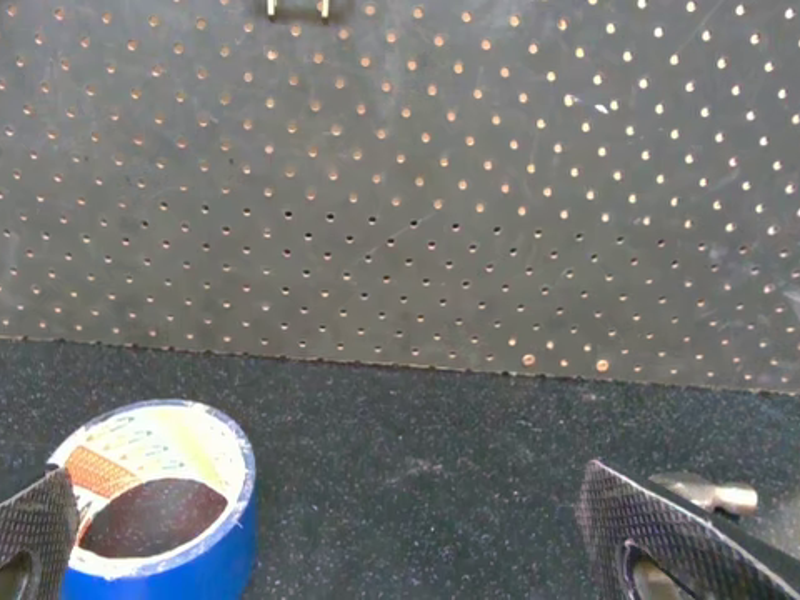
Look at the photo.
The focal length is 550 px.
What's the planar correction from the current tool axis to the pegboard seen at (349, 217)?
right: 0.8 centimetres, down: 3.8 centimetres
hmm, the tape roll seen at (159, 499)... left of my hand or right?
left
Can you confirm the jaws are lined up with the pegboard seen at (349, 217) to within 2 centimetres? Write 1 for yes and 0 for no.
0
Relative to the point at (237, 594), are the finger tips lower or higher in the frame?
higher
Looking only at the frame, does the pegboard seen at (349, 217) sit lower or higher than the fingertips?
higher
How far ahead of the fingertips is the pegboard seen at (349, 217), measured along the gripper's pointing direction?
24.8 centimetres
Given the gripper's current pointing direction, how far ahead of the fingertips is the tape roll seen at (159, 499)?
12.0 centimetres
